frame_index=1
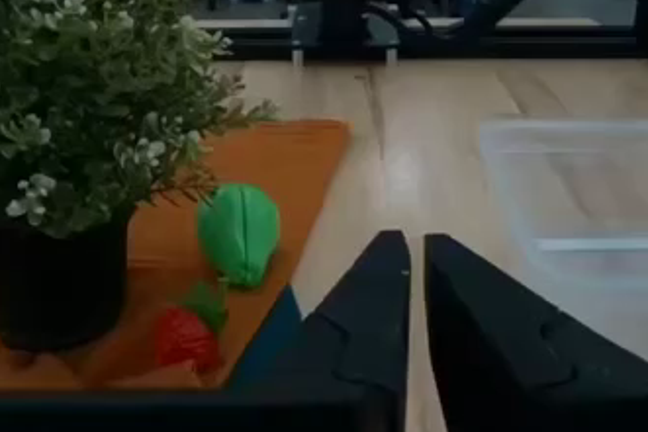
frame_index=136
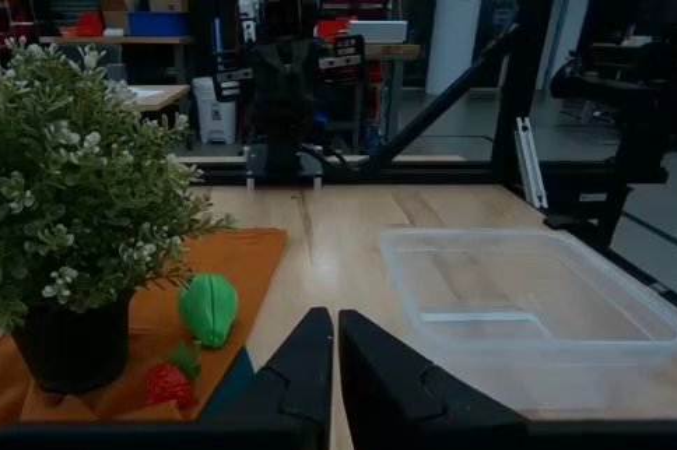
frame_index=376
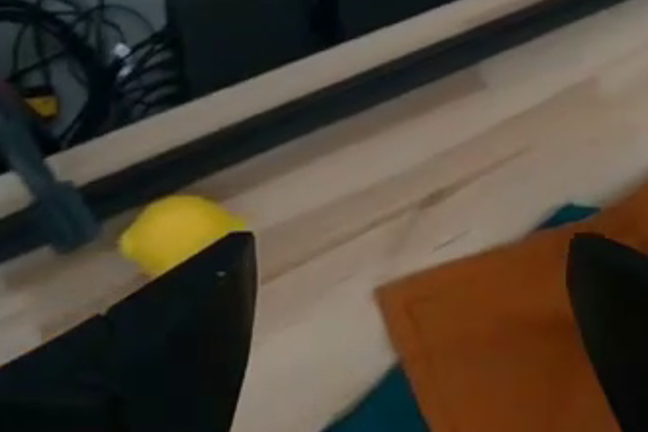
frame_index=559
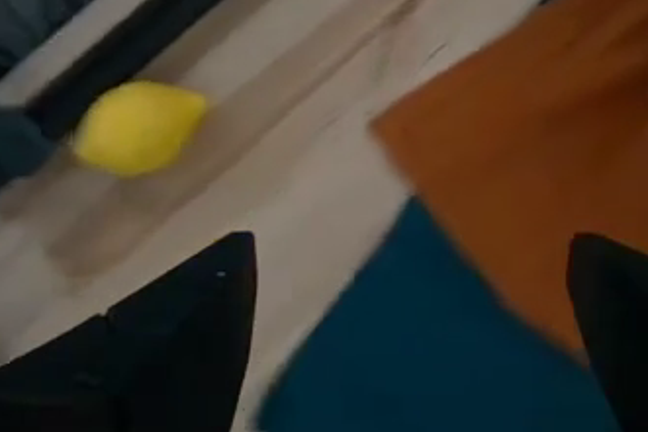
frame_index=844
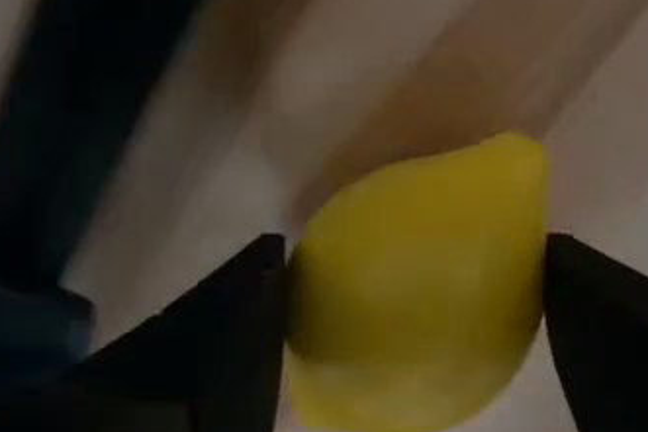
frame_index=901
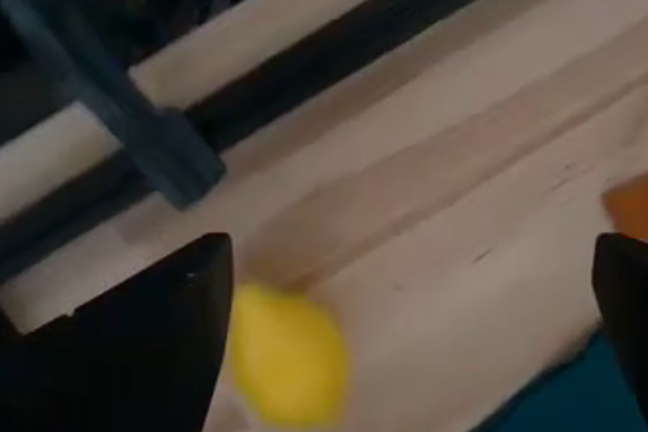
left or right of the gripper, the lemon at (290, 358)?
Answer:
left
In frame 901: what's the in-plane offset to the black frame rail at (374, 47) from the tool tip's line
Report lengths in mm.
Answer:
5 mm left; 14 mm up
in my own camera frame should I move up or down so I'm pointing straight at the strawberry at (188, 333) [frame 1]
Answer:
down
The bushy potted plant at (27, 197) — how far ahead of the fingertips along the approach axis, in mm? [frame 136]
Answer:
107 mm
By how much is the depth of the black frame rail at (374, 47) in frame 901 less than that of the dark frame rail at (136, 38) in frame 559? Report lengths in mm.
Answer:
77 mm
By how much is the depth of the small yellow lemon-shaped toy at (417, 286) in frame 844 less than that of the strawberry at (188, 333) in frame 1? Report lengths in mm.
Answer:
206 mm
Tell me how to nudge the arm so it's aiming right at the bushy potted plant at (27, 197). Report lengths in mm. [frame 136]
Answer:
133 mm left; 10 mm up
